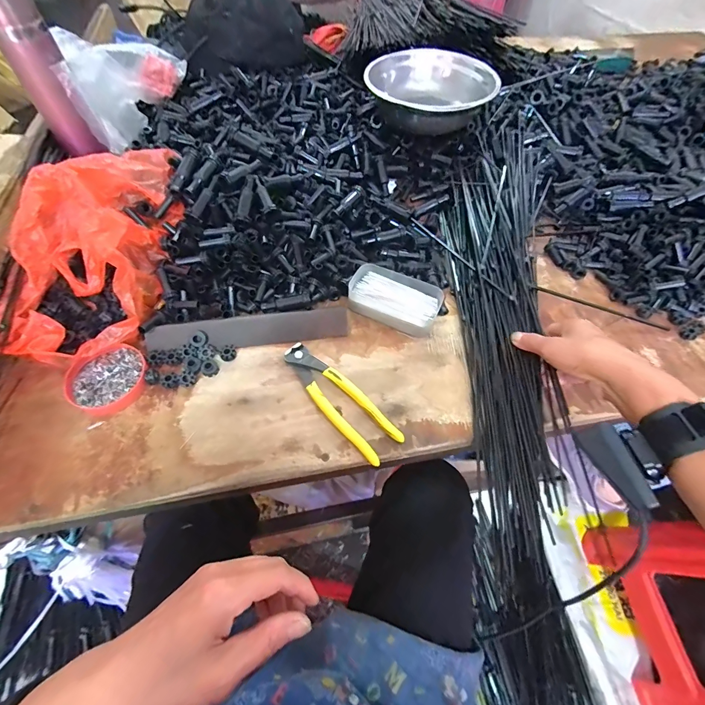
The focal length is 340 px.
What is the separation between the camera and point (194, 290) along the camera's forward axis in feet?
1.41

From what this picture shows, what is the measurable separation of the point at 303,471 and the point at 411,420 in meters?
0.13

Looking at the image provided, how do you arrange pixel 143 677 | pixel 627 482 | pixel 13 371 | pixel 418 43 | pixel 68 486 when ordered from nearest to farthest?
pixel 143 677 → pixel 627 482 → pixel 68 486 → pixel 13 371 → pixel 418 43

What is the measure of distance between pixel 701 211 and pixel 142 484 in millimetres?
835

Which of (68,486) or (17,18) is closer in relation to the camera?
(68,486)

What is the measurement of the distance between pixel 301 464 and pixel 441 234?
401 mm

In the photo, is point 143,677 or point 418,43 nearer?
point 143,677

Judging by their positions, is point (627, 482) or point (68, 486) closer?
point (627, 482)

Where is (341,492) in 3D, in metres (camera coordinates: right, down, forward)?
(-0.032, 0.401, 0.978)

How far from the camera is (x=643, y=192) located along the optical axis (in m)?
0.55

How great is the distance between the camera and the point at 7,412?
378 millimetres

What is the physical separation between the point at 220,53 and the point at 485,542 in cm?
130.2

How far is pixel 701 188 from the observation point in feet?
1.68

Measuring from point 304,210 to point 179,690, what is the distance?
486 mm

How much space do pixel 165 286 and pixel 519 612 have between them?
43.40 inches

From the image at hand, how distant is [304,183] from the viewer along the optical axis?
494 mm

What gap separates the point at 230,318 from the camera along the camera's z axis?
0.42m

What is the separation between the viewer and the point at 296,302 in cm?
43.6

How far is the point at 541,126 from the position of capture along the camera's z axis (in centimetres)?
68.1

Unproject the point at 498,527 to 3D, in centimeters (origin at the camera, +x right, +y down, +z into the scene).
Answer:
(42.4, 50.8, 99.1)

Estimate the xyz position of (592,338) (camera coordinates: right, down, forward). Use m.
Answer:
(0.232, -0.013, 0.331)

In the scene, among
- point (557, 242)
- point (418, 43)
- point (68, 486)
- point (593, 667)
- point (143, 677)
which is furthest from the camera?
point (593, 667)

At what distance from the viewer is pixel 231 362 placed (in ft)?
1.37
